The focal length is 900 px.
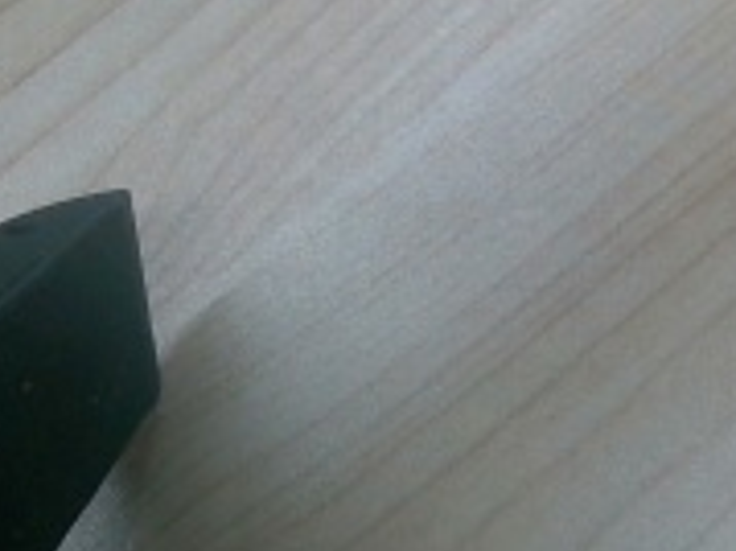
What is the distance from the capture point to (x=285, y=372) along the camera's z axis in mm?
133

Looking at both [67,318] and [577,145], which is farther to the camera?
[577,145]

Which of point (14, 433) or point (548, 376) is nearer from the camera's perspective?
point (14, 433)

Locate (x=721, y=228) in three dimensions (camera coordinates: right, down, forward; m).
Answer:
(0.054, -0.007, 0.130)

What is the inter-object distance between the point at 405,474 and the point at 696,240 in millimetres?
55

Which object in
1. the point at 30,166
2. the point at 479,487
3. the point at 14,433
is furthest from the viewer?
the point at 30,166

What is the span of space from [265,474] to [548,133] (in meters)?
0.07

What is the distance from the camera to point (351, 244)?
0.14m

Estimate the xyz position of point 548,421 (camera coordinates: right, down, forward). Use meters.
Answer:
(0.025, 0.020, 0.123)

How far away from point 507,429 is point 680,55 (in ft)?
0.22

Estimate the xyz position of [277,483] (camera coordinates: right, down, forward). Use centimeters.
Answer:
(-1.2, 2.9, 12.9)

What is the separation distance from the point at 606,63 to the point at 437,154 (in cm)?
3.1

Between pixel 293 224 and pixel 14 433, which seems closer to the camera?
pixel 14 433

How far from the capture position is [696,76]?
13.8cm

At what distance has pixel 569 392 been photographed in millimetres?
126

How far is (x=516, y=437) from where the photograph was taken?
0.12m

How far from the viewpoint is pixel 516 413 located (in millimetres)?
125

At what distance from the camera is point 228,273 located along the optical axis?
0.14 m

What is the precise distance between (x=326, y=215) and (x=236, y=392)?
0.107ft

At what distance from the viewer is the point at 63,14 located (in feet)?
0.52

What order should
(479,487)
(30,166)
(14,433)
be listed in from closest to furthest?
(14,433), (479,487), (30,166)

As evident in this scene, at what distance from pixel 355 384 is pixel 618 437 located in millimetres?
38

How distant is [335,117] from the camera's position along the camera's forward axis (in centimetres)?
14.4
